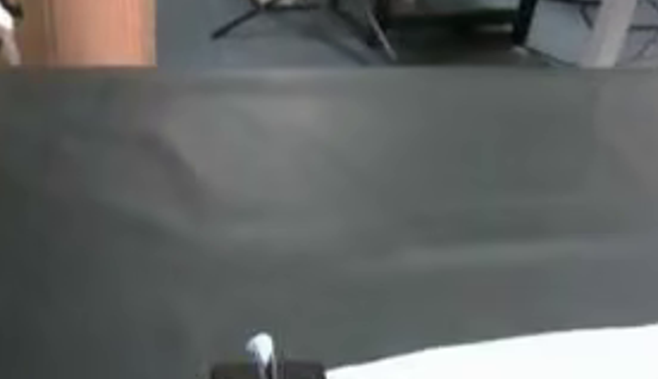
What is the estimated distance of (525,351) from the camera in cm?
35.2

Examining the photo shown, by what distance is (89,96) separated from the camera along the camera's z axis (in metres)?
0.481

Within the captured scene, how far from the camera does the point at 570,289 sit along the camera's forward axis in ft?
1.292

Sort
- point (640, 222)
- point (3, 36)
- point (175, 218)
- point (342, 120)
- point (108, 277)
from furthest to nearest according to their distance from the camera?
point (3, 36) → point (342, 120) → point (640, 222) → point (175, 218) → point (108, 277)

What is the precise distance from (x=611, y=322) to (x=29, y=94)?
13.94 inches

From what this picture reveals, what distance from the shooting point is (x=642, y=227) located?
0.444 meters

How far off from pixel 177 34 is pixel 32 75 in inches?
78.40

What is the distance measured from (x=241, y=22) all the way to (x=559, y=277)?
2181 millimetres

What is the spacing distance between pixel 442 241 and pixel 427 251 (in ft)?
0.038

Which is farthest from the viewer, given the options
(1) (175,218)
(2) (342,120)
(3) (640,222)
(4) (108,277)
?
(2) (342,120)

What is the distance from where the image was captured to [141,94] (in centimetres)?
49.2

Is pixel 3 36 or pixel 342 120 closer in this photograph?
pixel 342 120

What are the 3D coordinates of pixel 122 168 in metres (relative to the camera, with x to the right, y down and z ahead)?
(-0.115, -0.012, 0.426)

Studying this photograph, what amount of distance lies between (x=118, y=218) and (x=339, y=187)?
0.123 meters

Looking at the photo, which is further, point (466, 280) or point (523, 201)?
point (523, 201)

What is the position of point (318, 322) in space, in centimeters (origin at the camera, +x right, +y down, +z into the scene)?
(-0.6, 5.9, 35.2)

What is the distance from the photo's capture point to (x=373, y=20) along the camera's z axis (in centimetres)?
243.1

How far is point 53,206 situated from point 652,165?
35.1cm

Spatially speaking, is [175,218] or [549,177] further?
[549,177]

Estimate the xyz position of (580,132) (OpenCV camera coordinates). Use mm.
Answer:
(157, -36, 517)

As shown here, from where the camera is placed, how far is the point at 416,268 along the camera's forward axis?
15.42 inches

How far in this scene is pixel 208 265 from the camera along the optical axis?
37.3 centimetres

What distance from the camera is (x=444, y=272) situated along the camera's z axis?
15.40 inches
